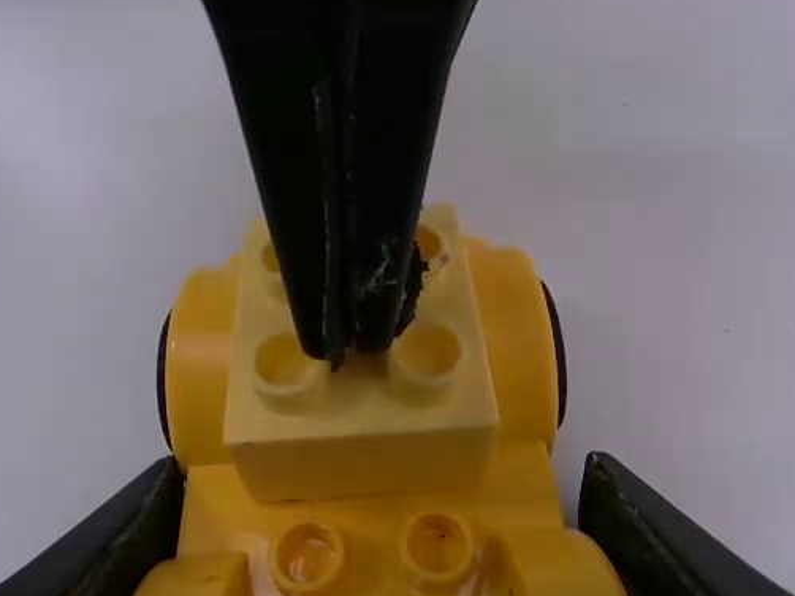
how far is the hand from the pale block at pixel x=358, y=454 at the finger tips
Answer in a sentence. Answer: From the fingertips, the distance to the pale block at pixel x=358, y=454 comes to 2.3 cm.
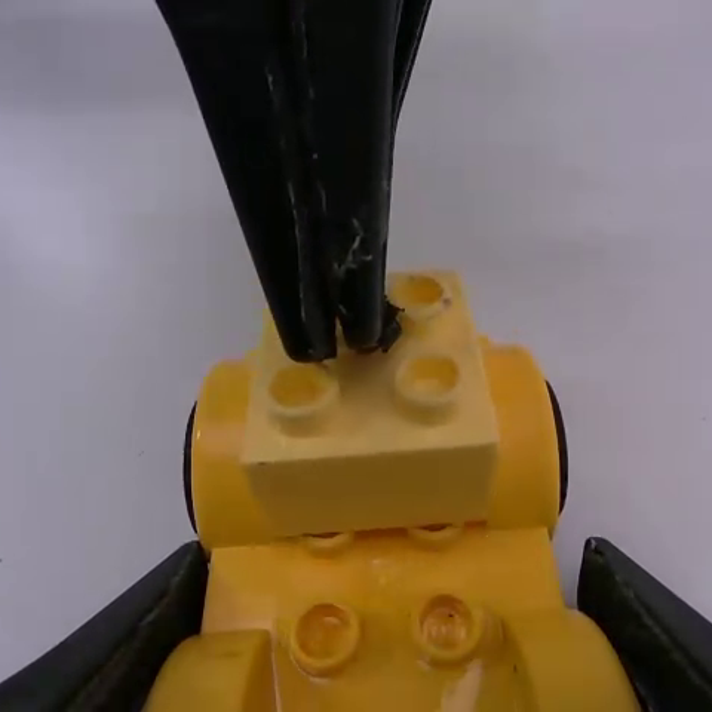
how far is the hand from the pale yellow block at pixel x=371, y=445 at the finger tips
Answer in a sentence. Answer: From the fingertips, the distance to the pale yellow block at pixel x=371, y=445 comes to 3.2 cm.
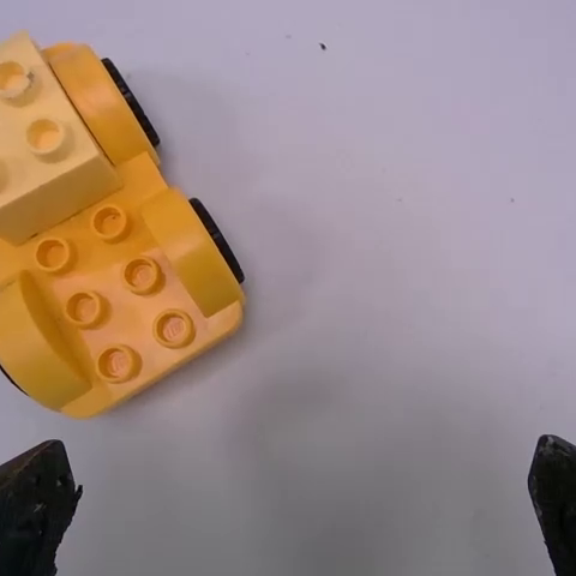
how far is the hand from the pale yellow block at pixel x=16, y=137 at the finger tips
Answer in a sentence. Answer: From the fingertips, the distance to the pale yellow block at pixel x=16, y=137 comes to 9.6 cm.
